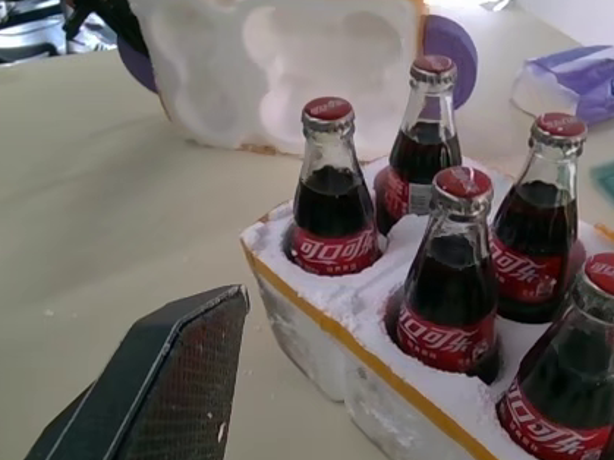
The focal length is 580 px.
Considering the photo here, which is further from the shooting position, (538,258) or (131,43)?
(131,43)

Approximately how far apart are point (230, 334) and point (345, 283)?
0.23m

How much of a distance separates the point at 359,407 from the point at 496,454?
0.11 m

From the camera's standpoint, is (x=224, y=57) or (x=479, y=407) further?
(x=224, y=57)

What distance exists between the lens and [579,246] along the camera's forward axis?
322 millimetres

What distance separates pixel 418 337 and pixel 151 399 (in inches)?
9.03

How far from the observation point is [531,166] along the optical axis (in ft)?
0.98

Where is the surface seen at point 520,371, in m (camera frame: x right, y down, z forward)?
(0.095, 0.063, 0.244)

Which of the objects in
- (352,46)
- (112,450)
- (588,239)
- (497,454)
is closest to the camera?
(112,450)

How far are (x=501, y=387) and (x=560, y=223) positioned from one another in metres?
0.09

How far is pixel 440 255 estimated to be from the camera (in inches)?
10.21

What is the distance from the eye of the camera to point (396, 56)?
0.50 metres

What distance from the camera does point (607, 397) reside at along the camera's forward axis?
215 millimetres

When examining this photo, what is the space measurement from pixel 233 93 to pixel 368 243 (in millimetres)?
286

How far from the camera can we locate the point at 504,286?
0.31m

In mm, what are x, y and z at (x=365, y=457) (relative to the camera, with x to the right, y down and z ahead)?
(36, 141, 345)

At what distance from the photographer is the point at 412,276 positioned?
0.28 m

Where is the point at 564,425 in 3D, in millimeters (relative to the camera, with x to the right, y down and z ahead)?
(106, 80, 223)

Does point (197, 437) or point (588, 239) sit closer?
point (197, 437)

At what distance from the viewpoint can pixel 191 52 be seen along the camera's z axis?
1.805 feet

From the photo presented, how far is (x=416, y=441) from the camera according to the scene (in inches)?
11.43

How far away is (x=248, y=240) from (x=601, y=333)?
0.671 ft

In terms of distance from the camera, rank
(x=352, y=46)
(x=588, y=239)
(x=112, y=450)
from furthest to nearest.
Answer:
(x=352, y=46), (x=588, y=239), (x=112, y=450)
